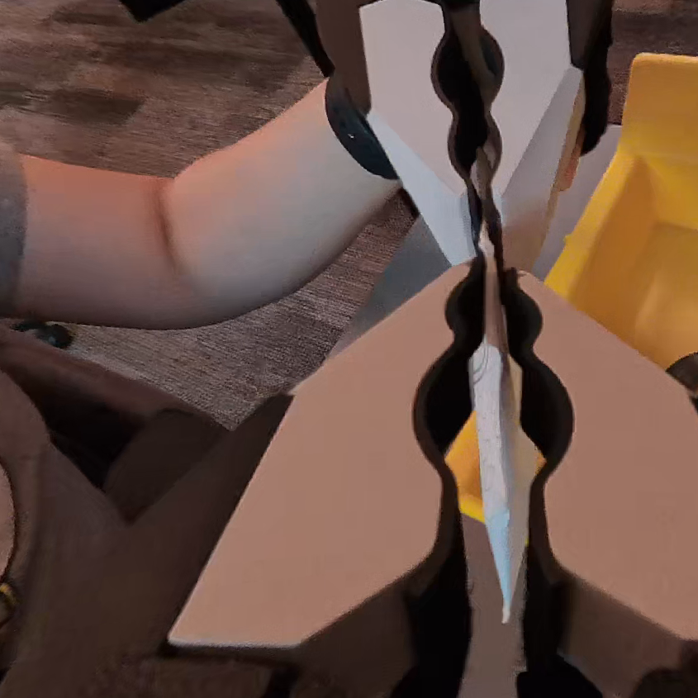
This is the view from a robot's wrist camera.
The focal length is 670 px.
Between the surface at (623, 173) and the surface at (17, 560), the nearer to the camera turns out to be the surface at (623, 173).
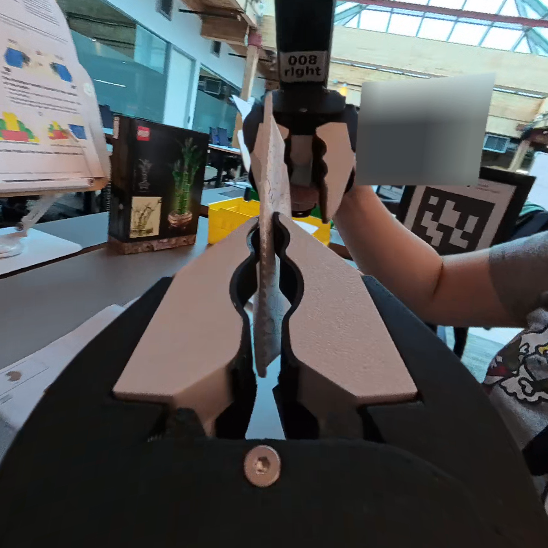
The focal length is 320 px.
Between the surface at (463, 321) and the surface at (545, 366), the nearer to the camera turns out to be the surface at (545, 366).
